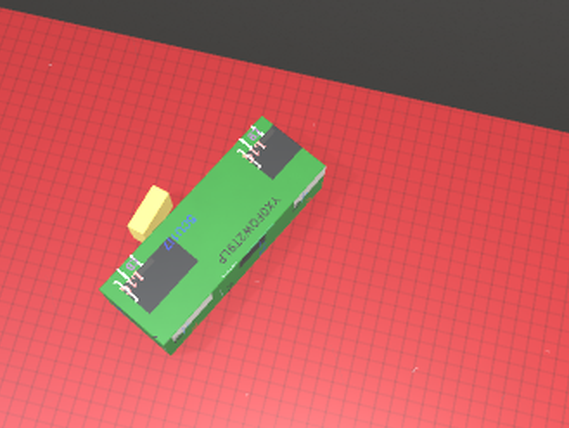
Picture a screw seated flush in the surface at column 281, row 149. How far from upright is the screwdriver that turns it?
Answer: 0°.
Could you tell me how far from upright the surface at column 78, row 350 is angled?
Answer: 90°.
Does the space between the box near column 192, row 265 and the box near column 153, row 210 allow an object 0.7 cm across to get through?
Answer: Yes.
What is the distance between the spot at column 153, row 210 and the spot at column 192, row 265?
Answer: 8.5 cm.
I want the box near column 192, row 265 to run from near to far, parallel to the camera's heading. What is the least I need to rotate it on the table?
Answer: 36°.
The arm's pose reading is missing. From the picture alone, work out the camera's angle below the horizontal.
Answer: 70°.
